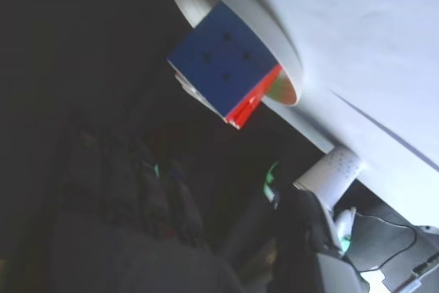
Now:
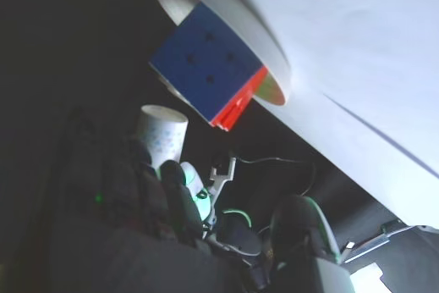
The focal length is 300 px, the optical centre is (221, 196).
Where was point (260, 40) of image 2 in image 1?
[276, 39]
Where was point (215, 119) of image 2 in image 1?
[229, 116]
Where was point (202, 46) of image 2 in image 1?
[219, 45]
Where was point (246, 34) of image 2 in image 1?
[262, 33]
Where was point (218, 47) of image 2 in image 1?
[234, 46]
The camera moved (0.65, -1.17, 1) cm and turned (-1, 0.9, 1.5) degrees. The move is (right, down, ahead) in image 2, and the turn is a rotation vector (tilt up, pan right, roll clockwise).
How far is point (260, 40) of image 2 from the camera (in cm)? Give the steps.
Match in image 1: (276, 39)
Lens distortion: too large to triangulate
Depth: about 21.1 cm
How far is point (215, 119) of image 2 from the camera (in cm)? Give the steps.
Match in image 1: (229, 116)
Lens distortion: small
With the camera's turn undone = (229, 116) rotated by (1, -0.9, -1.5) degrees = (222, 110)
Shift in y = 110 - 119 = -9 px, too small to triangulate
Depth: about 25.2 cm
